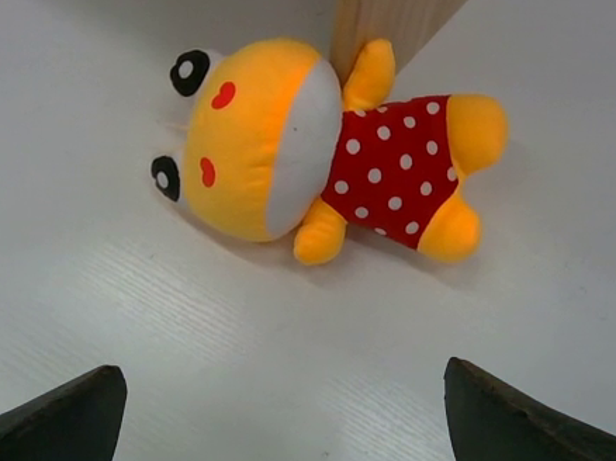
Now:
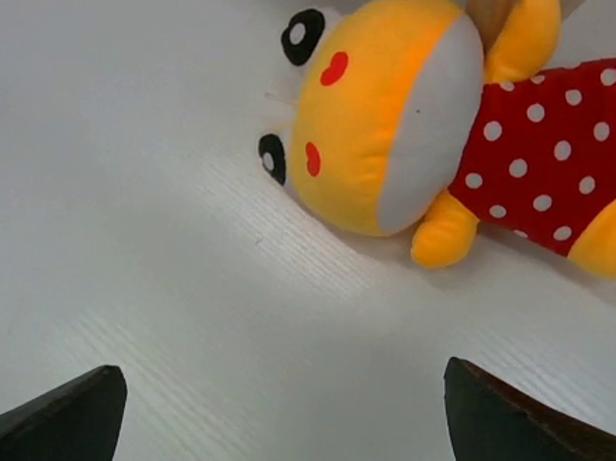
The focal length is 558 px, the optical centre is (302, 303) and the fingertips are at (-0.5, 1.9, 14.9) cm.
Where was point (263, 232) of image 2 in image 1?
[157, 246]
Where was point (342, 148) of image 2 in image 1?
[234, 159]
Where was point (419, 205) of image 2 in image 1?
[299, 211]
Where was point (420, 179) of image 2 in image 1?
[299, 186]
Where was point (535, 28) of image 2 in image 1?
[376, 71]
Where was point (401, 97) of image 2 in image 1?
[281, 118]
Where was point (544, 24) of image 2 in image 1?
[383, 68]
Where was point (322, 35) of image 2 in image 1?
[208, 71]
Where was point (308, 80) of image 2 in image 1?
[199, 106]
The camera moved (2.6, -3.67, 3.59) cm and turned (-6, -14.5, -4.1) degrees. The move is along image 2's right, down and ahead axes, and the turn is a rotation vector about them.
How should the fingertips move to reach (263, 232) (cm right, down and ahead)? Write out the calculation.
Match in image 1: (157, 246)
Lens distortion: small
Corrected for the turn = (157, 246) rotated by (6, 14.5, 4.1) degrees = (307, 183)
Disparity in y = 183 − 232 = -49 px
Pixels from centre = 183 − 303 = -120 px
Depth = (focal length × move down − pixels from centre × move ahead) ÷ disparity = (558 × (-3.67) − (-120) × 3.59) ÷ (-49) = (-2047.86 − (-430.8)) ÷ (-49) = -1617.06 ÷ (-49) = 33.0 cm
Right of the camera = (x − centre x) × depth ÷ focal length = (263 − 302) × 33.0 ÷ 558 = -2.3 cm
Down from the camera = (y − centre y) × depth ÷ focal length = (232 − 303) × 33.0 ÷ 558 = -4.2 cm
From the fingertips = (right, down, depth) − fingertips = (-2.3, -4.2, 33.0) − (-0.5, 1.9, 14.9) = (-1.8, -6.1, 18.1) cm
Would closing now pinch that exact spot? no
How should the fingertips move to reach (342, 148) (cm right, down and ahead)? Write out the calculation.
Match in image 1: (234, 159)
Lens distortion: small
Corrected for the turn = (234, 159) rotated by (6, 14.5, 4.1) degrees = (389, 94)
Disparity in y = 94 − 148 = -54 px
Pixels from centre = 94 − 303 = -209 px
Depth = (focal length × move down − pixels from centre × move ahead) ÷ disparity = (558 × (-3.67) − (-209) × 3.59) ÷ (-54) = (-2047.86 − (-750.31)) ÷ (-54) = -1297.55 ÷ (-54) = 24.0 cm
Right of the camera = (x − centre x) × depth ÷ focal length = (342 − 302) × 24.0 ÷ 558 = 1.7 cm
Down from the camera = (y − centre y) × depth ÷ focal length = (148 − 303) × 24.0 ÷ 558 = -6.7 cm
From the fingertips = (right, down, depth) − fingertips = (1.7, -6.7, 24.0) − (-0.5, 1.9, 14.9) = (2.2, -8.6, 9.1) cm
Would closing now pinch that exact spot? no
